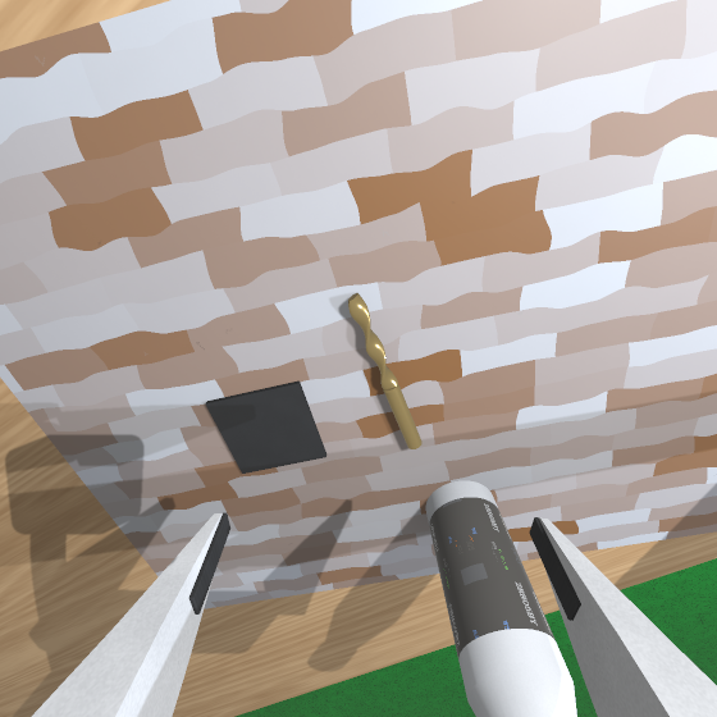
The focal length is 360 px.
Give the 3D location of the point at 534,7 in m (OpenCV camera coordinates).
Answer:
(0.070, -0.139, 0.144)

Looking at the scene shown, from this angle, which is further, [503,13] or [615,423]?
[615,423]

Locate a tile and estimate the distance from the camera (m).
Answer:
(268, 426), 0.234 m

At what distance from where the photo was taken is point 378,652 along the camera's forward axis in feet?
1.23

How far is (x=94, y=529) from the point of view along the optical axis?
28.1 centimetres

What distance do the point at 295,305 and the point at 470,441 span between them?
0.15m

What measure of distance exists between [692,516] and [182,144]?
0.42m

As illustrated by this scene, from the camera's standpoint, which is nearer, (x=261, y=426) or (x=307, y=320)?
(x=307, y=320)

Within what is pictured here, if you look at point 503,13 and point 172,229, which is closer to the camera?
point 503,13

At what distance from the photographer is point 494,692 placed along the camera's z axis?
165 mm

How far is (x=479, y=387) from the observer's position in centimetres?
22.7

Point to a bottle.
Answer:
[494, 611]

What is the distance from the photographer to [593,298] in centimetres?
20.1

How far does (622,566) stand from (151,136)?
45.3cm

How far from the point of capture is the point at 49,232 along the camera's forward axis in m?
0.18

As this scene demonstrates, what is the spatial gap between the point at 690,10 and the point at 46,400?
373 mm

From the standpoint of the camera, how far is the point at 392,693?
2.10m

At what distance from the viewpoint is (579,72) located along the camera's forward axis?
154 mm

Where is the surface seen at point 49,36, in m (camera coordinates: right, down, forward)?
(-0.124, -0.129, 0.146)
